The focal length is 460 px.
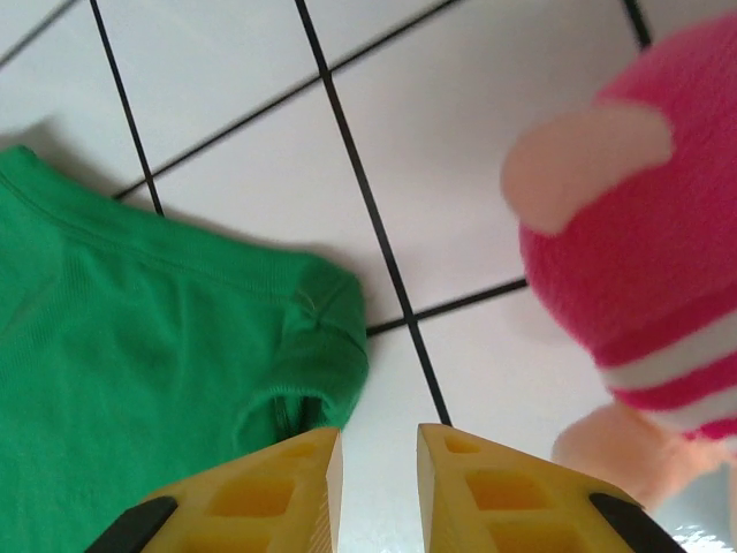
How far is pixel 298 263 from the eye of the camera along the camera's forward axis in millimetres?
184

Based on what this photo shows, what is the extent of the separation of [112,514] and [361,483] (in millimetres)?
147

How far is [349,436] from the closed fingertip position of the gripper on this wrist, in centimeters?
9.6

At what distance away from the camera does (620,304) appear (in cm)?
9.1

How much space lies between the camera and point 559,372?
0.153 meters

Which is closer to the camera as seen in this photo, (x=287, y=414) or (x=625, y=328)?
(x=625, y=328)

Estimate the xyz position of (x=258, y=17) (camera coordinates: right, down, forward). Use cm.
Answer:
(-4.5, -10.8, 18.6)

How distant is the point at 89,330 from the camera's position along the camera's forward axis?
0.232 metres

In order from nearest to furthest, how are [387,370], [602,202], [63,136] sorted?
[602,202], [387,370], [63,136]

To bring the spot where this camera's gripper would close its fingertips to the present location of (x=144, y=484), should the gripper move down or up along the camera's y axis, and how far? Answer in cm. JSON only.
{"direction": "down", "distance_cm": 6.7}

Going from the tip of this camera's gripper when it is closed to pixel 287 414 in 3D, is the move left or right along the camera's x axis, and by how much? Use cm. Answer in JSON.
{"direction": "left", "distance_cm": 3.3}

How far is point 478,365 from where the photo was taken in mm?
163

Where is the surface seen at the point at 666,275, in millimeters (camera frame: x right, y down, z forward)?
(56, -1, 85)

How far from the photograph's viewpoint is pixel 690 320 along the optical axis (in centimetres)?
8.4

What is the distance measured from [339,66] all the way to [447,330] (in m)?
0.108

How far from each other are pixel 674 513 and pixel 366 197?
14.7 centimetres

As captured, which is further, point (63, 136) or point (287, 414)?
point (63, 136)

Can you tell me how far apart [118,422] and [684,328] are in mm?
244

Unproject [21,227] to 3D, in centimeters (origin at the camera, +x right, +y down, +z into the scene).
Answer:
(-18.0, -2.8, 23.4)

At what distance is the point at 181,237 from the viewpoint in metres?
0.205

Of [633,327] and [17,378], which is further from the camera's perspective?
[17,378]

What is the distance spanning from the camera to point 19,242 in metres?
0.240

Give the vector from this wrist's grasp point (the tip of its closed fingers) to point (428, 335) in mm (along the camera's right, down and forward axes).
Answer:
(20, -14, 76)

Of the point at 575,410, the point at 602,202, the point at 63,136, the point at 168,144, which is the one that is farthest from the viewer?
the point at 63,136

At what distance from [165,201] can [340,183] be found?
9.0 centimetres

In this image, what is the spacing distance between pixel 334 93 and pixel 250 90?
3.9 centimetres

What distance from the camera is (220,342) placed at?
0.664 feet
